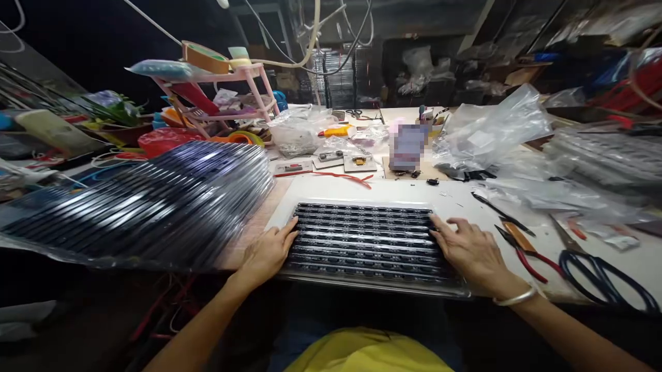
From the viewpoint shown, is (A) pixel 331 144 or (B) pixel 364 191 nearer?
(B) pixel 364 191

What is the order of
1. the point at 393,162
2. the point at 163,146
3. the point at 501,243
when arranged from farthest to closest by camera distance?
the point at 163,146 → the point at 393,162 → the point at 501,243

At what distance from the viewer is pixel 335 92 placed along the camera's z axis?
232.6 cm

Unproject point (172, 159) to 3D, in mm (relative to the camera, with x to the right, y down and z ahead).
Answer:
(-353, -74, 345)

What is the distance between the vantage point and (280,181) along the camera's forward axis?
1.658 ft

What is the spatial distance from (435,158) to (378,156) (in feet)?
0.617

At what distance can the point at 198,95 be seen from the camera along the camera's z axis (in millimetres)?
501

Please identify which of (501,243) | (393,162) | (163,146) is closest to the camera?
(501,243)

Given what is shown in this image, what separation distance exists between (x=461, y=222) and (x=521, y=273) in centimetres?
14.9

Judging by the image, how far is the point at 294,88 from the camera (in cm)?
318.5

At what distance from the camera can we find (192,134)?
61.3 centimetres

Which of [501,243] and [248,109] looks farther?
[248,109]

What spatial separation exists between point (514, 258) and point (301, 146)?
2.250 ft

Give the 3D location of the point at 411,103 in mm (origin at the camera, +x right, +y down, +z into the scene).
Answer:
(1049, -1547, 2287)

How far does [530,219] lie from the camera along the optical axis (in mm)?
352

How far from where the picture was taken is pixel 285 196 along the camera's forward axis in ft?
1.468

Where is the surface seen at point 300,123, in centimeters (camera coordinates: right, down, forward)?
(-13.4, -29.2, 57.4)

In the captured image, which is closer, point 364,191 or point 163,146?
point 364,191

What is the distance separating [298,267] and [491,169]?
0.609 meters

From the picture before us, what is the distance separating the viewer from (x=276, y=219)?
0.369 m

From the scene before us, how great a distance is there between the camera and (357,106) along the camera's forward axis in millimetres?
2345

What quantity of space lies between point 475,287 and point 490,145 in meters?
0.480

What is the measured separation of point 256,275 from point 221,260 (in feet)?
0.474
